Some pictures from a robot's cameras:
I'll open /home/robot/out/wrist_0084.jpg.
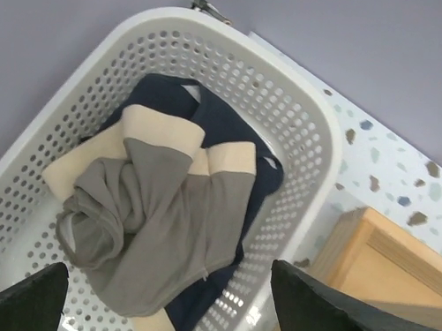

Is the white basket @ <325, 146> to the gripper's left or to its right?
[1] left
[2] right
[2]
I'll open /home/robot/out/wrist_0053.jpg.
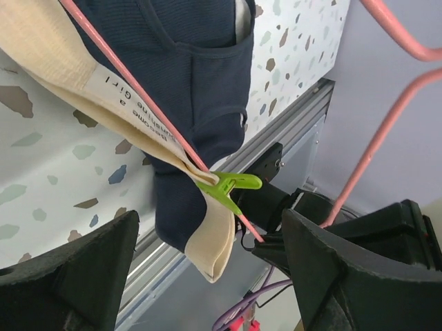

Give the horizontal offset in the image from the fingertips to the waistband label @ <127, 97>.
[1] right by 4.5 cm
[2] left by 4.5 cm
[2]
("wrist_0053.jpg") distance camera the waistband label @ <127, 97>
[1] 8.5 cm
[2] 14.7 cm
[2]
